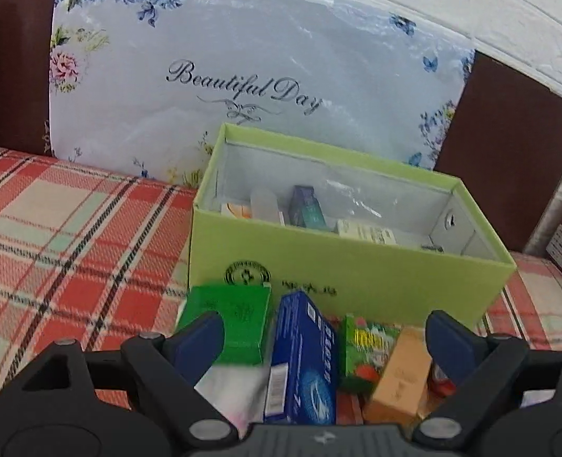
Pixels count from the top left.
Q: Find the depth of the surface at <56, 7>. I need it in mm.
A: 338 mm.
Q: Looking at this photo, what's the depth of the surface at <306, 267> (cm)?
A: 29.6 cm.
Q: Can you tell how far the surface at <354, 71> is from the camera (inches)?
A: 15.3 in.
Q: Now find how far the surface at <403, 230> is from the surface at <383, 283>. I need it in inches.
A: 6.8 in.
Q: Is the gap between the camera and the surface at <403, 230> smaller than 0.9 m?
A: Yep.
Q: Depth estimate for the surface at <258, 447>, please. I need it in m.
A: 0.056 m.
